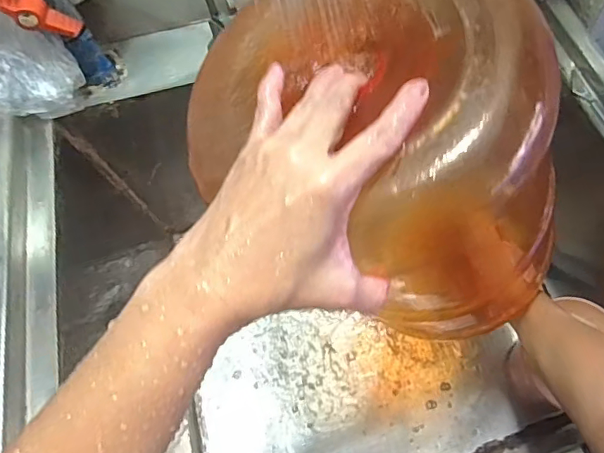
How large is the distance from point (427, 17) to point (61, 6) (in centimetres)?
45.6

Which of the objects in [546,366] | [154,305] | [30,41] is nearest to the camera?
[154,305]

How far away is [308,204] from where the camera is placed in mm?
240

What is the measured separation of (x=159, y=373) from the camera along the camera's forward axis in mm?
241

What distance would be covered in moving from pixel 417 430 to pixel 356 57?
68.5cm

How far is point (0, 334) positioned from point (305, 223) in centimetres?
39.1

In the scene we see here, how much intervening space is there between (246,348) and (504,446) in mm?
449

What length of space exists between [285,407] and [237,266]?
67.4 cm

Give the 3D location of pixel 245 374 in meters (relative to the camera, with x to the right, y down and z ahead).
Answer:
(-0.079, 0.238, 0.893)

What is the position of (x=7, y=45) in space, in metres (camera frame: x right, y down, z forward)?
(-0.316, -0.206, 0.608)

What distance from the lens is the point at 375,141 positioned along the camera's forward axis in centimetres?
25.3

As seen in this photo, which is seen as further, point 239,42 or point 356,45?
point 239,42

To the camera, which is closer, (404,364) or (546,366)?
(546,366)

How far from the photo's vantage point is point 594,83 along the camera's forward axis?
0.56 metres

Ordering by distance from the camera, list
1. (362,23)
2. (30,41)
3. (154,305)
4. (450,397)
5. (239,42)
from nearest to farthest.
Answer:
(154,305) < (362,23) < (239,42) < (30,41) < (450,397)

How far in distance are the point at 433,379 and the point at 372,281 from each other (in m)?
0.63

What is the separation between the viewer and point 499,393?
2.684 ft

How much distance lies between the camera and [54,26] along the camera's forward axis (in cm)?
55.1

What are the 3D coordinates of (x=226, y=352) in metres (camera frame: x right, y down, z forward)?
(-0.113, 0.205, 0.913)

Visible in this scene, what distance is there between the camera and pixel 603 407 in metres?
0.38

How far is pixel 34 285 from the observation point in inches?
22.26

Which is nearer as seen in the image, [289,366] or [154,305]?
[154,305]

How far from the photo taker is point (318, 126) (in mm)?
267
